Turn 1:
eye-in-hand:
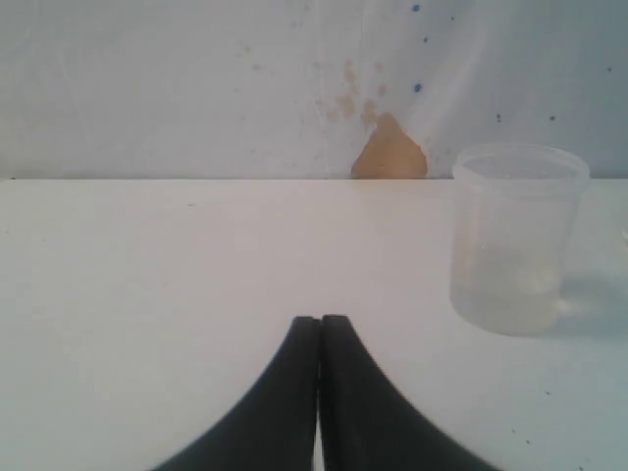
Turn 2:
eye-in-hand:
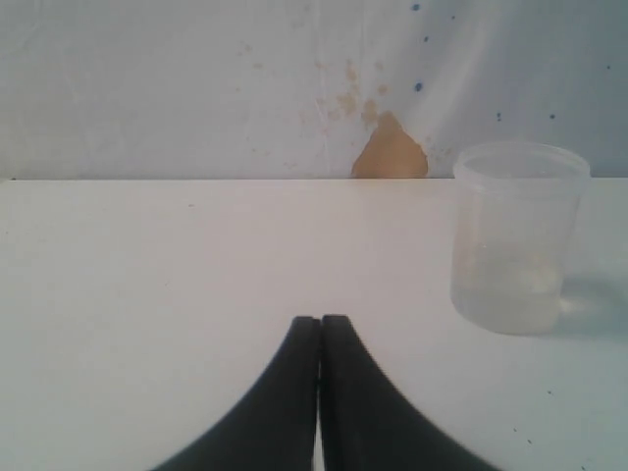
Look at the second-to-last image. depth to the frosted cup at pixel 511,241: 36.8 centimeters
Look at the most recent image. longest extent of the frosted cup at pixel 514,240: 16.0 centimeters
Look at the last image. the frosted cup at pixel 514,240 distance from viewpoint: 36.7 centimeters
